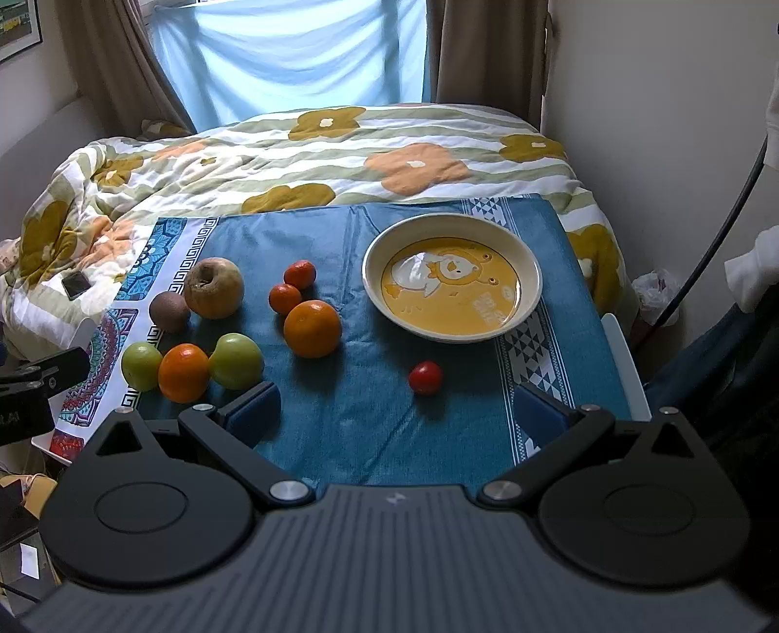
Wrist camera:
- For this image, determine the depth of the cherry tomato.
- 32.1 cm.
- I'm wondering how far the cherry tomato at (426, 379) is from the round cream ceramic bowl at (434, 225).
- ~22.5 cm
- Along the viewing direction, how far away is the large red-yellow apple at (214, 282)?
- It's roughly 36.5 cm from the lens.
- How wide is the cherry tomato where the fingers would close on it?
- Around 3.2 cm across.
